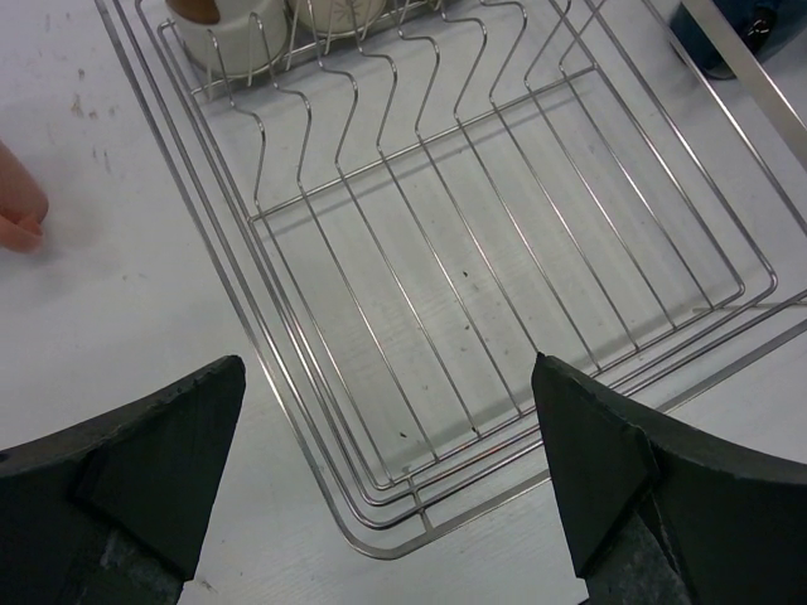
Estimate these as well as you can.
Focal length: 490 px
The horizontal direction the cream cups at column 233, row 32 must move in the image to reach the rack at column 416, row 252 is right.
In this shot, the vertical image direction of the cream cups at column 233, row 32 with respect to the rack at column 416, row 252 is up.
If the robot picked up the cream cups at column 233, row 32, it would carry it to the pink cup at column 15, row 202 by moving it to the left in the frame.
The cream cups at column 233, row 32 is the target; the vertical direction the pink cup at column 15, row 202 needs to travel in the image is up.
